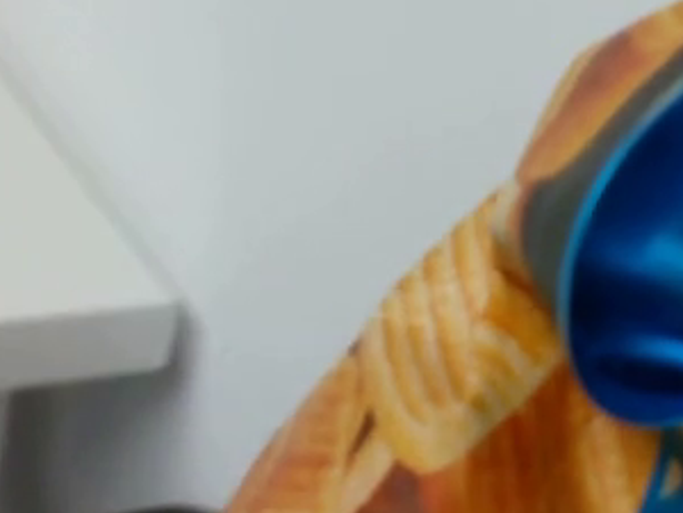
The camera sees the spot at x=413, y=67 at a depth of 17.7 in.
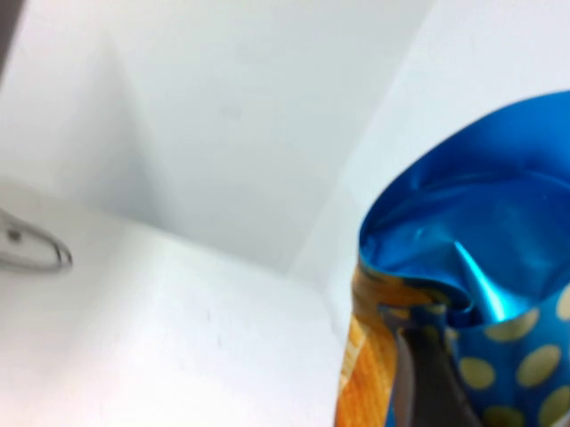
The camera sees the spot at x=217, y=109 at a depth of 33.1 in.
